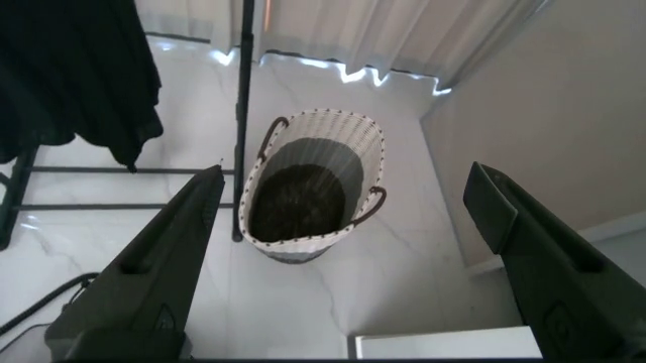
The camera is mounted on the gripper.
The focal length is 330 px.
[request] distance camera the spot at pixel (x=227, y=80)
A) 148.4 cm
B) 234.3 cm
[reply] A)
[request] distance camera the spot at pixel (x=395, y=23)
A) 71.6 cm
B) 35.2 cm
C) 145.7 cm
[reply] C)
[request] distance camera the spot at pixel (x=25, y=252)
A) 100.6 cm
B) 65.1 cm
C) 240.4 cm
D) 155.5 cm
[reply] A)
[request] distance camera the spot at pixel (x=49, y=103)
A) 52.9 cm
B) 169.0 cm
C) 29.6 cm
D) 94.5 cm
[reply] A)
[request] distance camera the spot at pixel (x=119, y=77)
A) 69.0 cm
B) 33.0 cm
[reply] A)
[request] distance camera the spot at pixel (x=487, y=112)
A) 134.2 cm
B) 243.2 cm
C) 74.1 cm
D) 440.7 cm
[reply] A)
